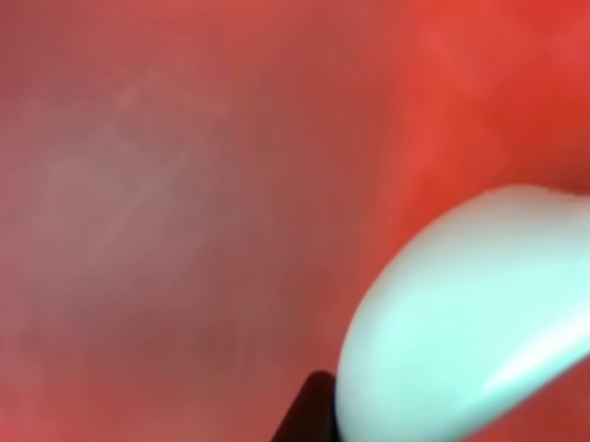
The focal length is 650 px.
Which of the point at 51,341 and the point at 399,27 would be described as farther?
the point at 51,341

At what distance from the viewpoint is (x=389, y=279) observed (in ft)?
0.33

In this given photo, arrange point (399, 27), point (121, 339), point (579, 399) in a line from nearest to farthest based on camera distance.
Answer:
point (399, 27) → point (579, 399) → point (121, 339)

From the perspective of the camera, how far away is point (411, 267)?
0.10 meters

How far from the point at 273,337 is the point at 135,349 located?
0.03 metres

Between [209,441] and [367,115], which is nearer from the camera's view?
[367,115]

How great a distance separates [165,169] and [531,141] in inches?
2.35

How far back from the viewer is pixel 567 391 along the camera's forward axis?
0.364 ft

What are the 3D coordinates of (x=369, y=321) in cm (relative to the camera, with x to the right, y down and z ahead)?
(1.2, 1.5, 10.0)

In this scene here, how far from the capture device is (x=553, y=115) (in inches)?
3.33

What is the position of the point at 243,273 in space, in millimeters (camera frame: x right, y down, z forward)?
(-9, 9, 117)

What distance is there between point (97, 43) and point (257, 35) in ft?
0.09

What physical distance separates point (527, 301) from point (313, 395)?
32mm

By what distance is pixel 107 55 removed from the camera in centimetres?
10.3

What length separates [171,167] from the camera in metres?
0.11

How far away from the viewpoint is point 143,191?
11.5 cm

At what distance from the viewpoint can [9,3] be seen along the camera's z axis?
0.10m

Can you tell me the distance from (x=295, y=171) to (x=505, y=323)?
0.04 meters

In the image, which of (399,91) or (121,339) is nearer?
(399,91)

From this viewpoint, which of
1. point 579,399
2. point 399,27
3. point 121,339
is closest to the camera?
point 399,27

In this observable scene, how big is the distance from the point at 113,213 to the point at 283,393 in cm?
4.7

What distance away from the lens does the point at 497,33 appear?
8.2cm

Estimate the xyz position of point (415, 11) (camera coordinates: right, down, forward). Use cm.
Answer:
(1.6, -2.8, 8.4)
